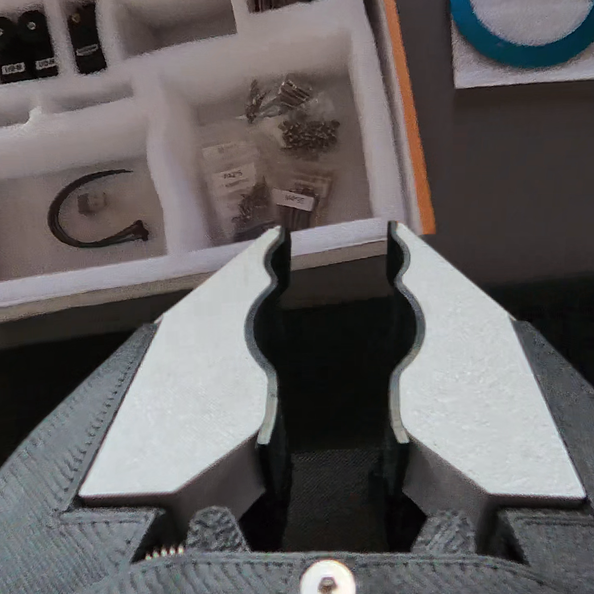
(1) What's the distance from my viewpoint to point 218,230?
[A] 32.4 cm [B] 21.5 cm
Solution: [A] 32.4 cm
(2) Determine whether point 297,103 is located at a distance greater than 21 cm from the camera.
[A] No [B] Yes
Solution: [B] Yes
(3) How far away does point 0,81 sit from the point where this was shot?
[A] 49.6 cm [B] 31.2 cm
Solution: [B] 31.2 cm
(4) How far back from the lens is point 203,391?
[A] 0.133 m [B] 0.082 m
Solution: [B] 0.082 m
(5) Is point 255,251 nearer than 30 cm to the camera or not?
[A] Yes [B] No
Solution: [A] Yes
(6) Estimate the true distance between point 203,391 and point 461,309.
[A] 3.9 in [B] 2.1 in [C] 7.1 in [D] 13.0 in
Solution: [B] 2.1 in
